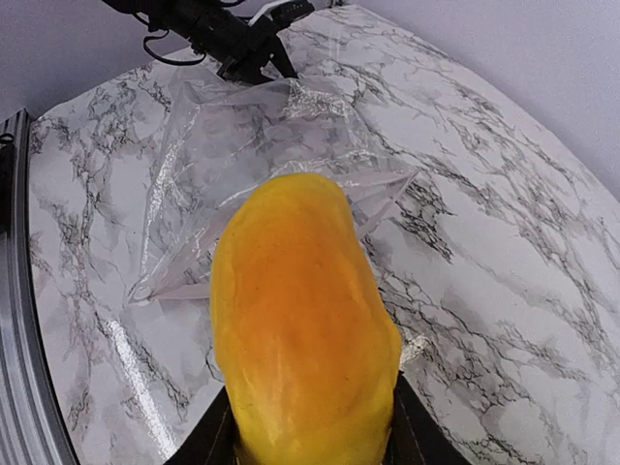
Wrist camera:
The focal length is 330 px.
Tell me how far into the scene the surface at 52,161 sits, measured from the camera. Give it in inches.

roughly 14.8in

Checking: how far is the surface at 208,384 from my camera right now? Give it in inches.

roughly 9.3in

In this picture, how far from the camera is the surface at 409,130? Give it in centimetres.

roughly 38.8cm

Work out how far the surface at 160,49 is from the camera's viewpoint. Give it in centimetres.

roughly 53.2cm

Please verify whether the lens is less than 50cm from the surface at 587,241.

yes

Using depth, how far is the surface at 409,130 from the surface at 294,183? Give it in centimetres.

roughly 32.4cm

